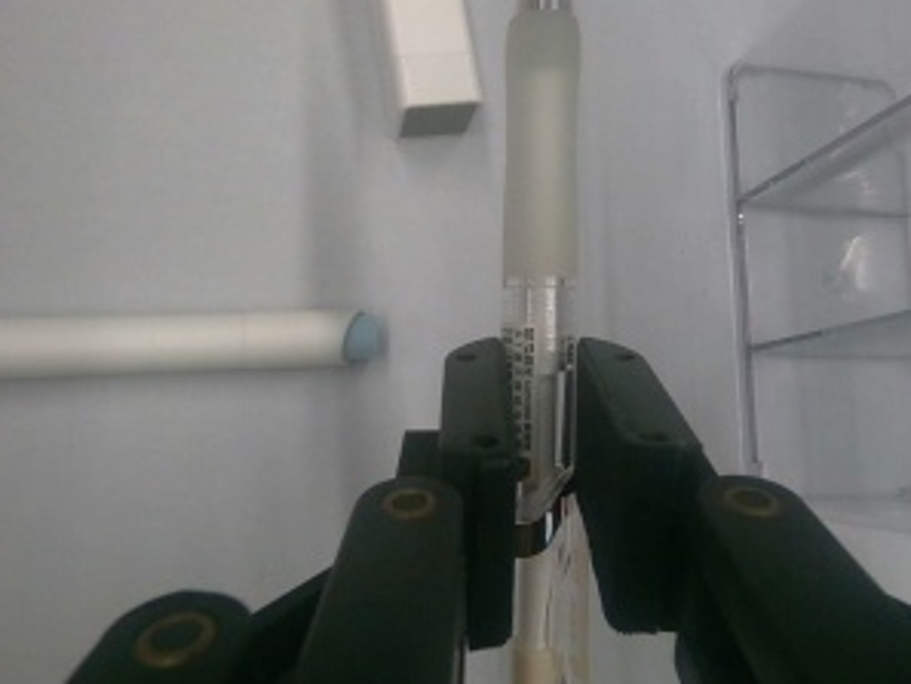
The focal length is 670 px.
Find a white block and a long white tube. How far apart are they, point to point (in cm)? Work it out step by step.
White block: at (430, 56), depth ≈ 14.7 cm
Long white tube: at (93, 345), depth ≈ 13.5 cm
Difference in the image plane ≈ 9.3 cm
Depth difference = 14.7 - 13.5 = 1.2 cm
Distance = √(difference in the image plane² + depth difference²) = √(9.3² + 1.2²) = 9.4 cm
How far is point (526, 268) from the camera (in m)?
0.086
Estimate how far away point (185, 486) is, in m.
0.145
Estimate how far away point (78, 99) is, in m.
0.150
